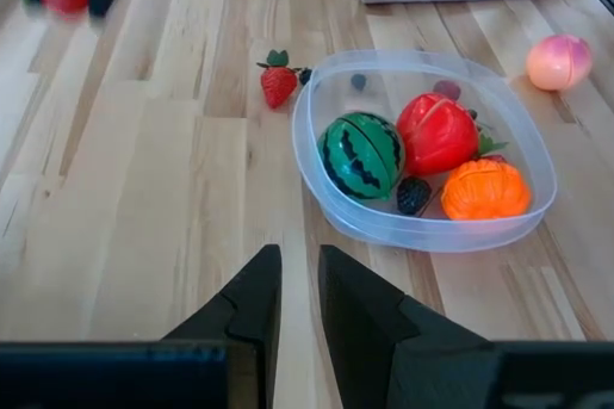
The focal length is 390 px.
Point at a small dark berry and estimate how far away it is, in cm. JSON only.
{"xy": [413, 193], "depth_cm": 26.5}
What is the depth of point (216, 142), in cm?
31.6
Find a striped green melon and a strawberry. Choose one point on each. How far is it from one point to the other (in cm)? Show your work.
Striped green melon: at (361, 152), depth ≈ 23.8 cm
Strawberry: at (277, 79), depth ≈ 33.0 cm
Gap in the image plane ≈ 8.9 cm
Depth gap = 33.0 - 23.8 = 9.2 cm
Straight-line distance = √(gap in the image plane² + depth gap²) = √(8.9² + 9.2²) = 12.8 cm
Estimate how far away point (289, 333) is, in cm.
23.5
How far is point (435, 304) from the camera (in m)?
0.249
